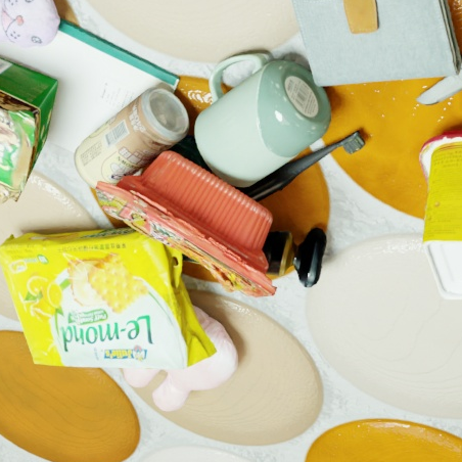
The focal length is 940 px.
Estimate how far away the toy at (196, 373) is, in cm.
109.6
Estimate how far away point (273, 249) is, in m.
0.948
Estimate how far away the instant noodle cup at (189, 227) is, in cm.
87.7
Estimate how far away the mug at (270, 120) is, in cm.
85.6
